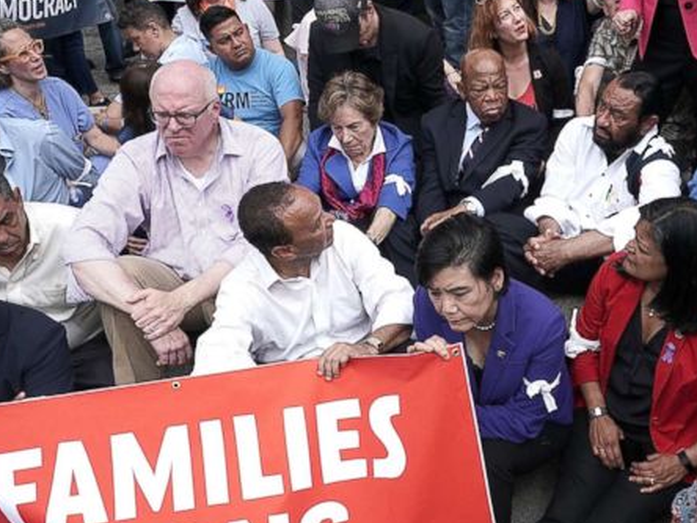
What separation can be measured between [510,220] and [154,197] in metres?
1.72

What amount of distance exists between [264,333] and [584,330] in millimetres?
1237

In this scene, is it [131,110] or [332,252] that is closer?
[332,252]

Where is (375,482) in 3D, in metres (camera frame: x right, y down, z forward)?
(0.10, 0.71, 2.62)

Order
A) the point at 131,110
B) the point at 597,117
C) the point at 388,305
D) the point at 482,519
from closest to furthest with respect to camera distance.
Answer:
the point at 482,519 < the point at 388,305 < the point at 597,117 < the point at 131,110

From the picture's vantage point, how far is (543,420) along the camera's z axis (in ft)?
9.77

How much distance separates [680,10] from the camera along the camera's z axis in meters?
3.54

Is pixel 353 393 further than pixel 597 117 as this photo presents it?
No

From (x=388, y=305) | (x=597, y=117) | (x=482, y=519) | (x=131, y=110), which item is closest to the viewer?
(x=482, y=519)

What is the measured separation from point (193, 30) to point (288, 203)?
330 cm

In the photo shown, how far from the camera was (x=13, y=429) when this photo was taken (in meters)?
2.70

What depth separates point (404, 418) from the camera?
8.70ft

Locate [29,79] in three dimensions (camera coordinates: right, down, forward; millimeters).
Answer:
(-1664, -975, 4656)

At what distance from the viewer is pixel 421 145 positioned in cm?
452

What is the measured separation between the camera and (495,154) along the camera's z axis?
4216mm

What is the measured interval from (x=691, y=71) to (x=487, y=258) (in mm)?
1758

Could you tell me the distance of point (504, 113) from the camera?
13.9 feet

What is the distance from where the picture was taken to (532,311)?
9.56ft

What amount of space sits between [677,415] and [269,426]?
1.40 metres

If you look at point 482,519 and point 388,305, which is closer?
point 482,519

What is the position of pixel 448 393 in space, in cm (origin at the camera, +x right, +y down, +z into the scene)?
(33, 43, 265)

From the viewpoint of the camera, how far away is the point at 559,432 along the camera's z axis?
9.95 feet

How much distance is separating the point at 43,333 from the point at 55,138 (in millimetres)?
1625
